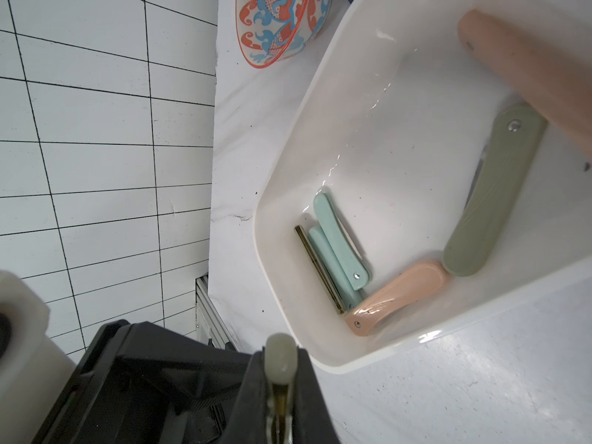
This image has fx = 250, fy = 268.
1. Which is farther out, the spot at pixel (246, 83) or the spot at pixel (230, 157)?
That's the spot at pixel (230, 157).
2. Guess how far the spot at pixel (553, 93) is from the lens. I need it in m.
Around 0.126 meters.
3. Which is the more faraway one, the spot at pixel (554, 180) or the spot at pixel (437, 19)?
The spot at pixel (437, 19) is the farther one.
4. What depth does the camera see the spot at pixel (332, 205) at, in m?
It's 0.259 meters away.
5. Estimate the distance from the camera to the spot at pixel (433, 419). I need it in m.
The camera is 0.212 meters from the spot at pixel (433, 419).
